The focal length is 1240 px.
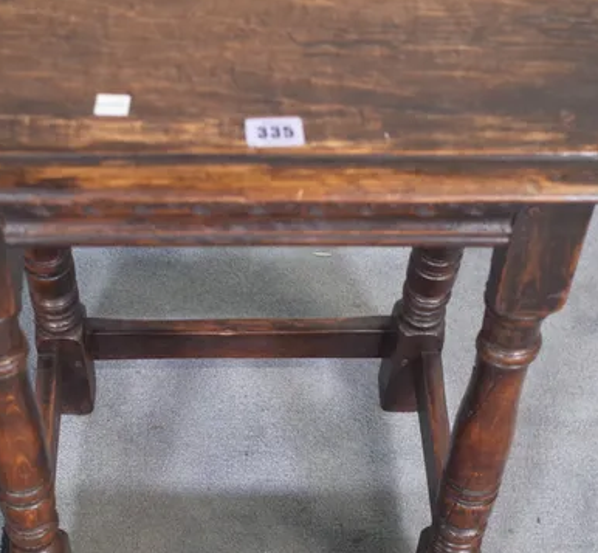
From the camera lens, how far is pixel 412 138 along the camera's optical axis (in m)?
0.74

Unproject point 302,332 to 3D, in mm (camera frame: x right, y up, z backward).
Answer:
(4, -56, -1250)

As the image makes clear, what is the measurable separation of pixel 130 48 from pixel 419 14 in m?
0.19

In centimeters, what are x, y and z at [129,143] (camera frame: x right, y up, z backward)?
(-10, 8, -73)

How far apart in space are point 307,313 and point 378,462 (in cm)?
22

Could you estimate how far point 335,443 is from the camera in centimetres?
127

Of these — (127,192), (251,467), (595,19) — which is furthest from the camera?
(251,467)

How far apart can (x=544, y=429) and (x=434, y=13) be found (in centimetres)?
59

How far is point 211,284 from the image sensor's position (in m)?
1.44

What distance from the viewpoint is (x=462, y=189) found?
716 mm

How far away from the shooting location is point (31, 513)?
956mm

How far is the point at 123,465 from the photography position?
124 centimetres

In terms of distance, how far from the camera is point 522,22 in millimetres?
833

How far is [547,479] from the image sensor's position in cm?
125

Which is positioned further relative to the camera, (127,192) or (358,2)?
(358,2)

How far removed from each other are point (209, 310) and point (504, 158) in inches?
28.3

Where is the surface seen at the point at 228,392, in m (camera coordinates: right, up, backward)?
(-0.07, -0.12, -1.31)

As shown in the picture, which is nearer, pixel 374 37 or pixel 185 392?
pixel 374 37

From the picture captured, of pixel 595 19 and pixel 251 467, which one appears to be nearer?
pixel 595 19

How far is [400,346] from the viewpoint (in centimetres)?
124

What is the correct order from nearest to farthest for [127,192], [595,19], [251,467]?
[127,192] → [595,19] → [251,467]

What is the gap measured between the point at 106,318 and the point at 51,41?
0.53m

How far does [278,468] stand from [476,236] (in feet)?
1.80
